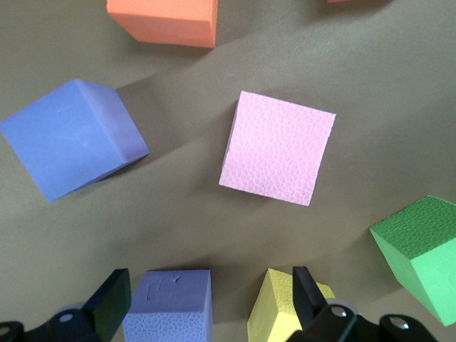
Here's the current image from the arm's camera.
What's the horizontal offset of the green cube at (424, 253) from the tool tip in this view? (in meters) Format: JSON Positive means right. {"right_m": 0.144}
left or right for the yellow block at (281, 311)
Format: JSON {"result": "right"}
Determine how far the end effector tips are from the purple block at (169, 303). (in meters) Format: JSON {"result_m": 0.071}
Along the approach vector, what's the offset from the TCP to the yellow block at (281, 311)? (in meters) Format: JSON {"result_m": 0.031}
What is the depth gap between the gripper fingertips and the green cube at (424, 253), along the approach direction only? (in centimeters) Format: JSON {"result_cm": 2.2}
